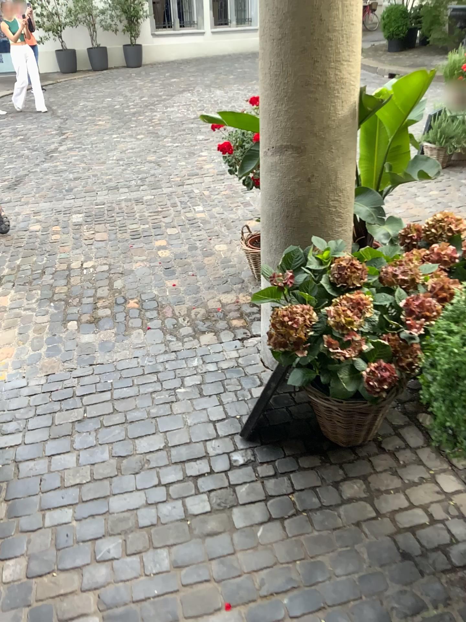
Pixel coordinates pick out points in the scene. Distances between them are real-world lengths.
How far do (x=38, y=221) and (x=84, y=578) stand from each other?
3.57 metres

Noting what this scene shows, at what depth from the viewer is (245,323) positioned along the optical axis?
2.88 metres

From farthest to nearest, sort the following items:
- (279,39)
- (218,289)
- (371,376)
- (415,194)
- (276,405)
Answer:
(415,194)
(218,289)
(276,405)
(279,39)
(371,376)

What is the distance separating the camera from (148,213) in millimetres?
4488

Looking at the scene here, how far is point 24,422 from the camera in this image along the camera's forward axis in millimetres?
2215

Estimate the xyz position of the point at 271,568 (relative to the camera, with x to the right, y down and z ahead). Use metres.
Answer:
(0.12, 0.80, 1.56)

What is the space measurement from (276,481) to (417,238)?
1.11 m

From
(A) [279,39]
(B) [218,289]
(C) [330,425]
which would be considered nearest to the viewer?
(A) [279,39]

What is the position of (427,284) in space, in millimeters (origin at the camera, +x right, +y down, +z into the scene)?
(668, -68, 1765)

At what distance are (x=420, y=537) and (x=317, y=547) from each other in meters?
0.32

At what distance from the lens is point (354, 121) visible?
6.40ft

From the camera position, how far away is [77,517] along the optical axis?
1.76 metres

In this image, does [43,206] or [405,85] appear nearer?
[405,85]

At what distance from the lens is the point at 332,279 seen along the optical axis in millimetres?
1663

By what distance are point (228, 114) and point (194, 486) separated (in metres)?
1.63

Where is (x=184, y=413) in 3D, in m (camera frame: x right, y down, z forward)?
(-0.20, 0.47, 2.21)

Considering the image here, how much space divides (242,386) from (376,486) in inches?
30.2

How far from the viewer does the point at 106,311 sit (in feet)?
10.1

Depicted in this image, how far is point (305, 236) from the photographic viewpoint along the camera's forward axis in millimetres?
2045

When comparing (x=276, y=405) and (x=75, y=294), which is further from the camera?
(x=75, y=294)

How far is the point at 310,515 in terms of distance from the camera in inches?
67.8

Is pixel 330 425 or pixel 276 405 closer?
pixel 330 425

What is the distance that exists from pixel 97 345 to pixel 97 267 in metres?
1.01
